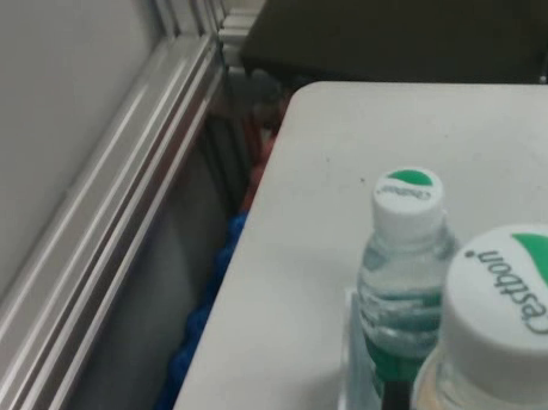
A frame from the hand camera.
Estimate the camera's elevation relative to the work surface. 39.9 centimeters
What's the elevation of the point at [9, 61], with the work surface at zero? 10.0 centimeters
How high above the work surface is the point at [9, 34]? 11.6 centimeters
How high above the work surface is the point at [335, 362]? 0.0 centimeters
